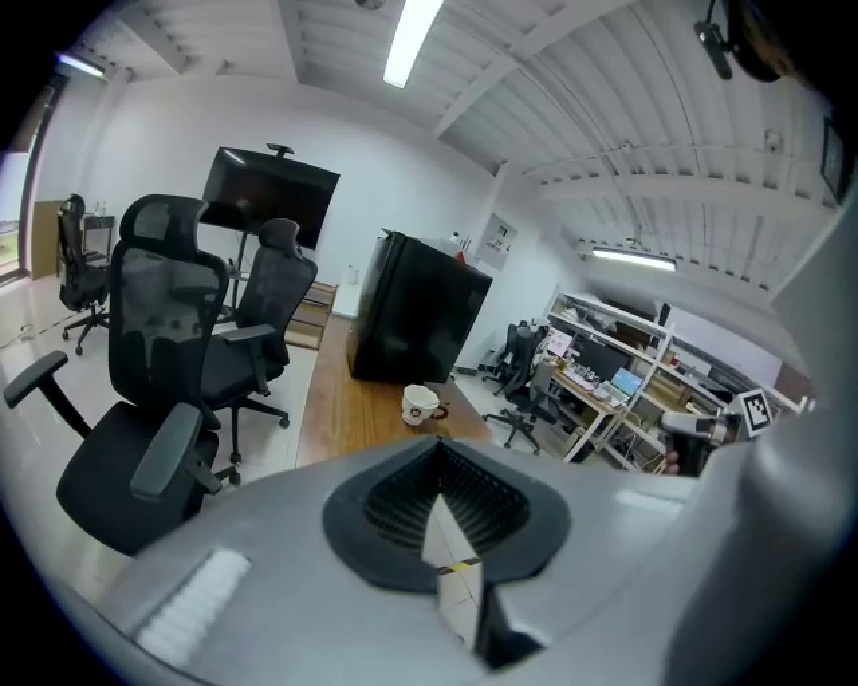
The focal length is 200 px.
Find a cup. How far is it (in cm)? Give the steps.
Location: (421, 410)
Edge pixels: (402, 405), (440, 405)
Span in pixels = 440 − 402 = 38 px
Real span ≈ 10.7 cm
Depth = focal length × real span ÷ span in pixels = 200 × 10.7 ÷ 38 = 56.3 cm
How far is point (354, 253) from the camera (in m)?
1.933
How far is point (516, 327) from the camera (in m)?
2.667
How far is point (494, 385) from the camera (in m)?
2.997
